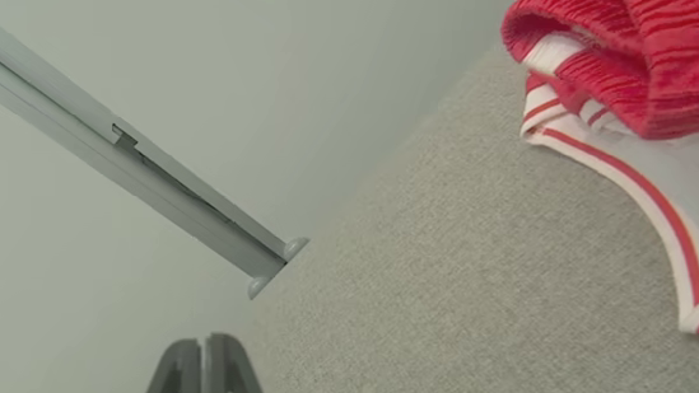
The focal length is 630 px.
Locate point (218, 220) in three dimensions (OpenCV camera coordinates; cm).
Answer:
(-16.9, 2.6, 79.4)

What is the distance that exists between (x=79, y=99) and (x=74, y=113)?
0.059ft

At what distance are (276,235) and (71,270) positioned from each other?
27.4 centimetres

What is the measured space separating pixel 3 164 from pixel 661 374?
0.714 meters

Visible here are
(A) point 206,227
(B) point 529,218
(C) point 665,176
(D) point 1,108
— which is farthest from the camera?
(A) point 206,227

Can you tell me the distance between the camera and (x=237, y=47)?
71.8cm

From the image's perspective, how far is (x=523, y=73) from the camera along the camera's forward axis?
0.395 metres

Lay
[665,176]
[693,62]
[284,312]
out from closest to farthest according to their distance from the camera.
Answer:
[693,62] < [665,176] < [284,312]

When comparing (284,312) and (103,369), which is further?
(103,369)

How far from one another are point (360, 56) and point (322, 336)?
0.465m

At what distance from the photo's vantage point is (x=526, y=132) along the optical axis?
0.329 meters

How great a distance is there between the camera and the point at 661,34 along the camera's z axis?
0.188m

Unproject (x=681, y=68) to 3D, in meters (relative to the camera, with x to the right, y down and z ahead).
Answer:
(0.078, -0.030, 0.183)

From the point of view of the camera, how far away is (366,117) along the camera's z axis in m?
0.781

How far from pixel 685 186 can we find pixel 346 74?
542 mm

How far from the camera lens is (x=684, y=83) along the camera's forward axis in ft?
0.594

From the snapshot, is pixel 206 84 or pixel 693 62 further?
pixel 206 84

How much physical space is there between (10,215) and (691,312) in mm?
732

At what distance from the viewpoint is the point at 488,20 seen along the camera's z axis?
77.1cm

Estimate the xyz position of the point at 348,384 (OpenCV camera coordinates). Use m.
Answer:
(-0.001, 0.091, 0.306)

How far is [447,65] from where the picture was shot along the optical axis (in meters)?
0.783

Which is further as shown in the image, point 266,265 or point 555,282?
point 266,265

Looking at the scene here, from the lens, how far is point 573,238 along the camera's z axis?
10.68 inches
